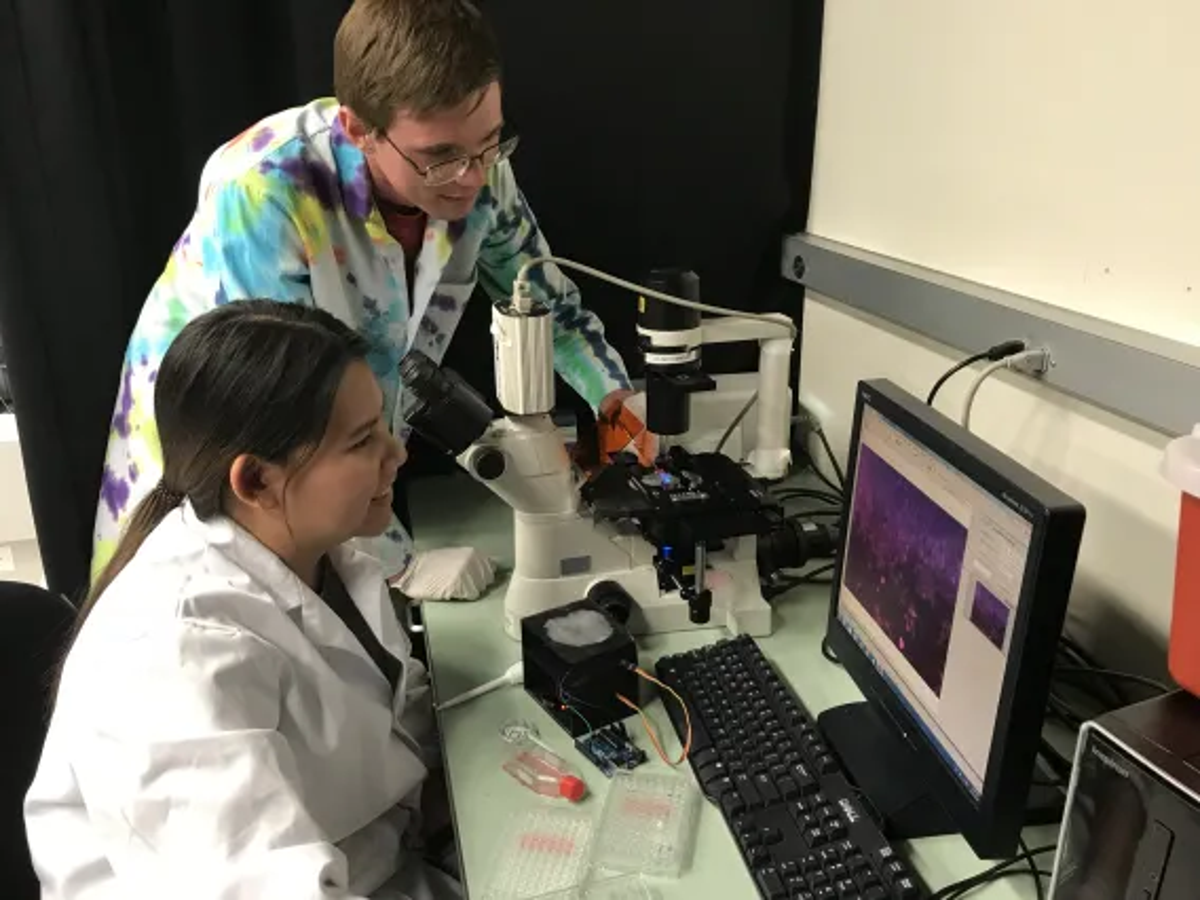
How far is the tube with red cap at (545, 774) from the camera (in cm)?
104.1
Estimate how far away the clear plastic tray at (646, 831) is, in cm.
96.3
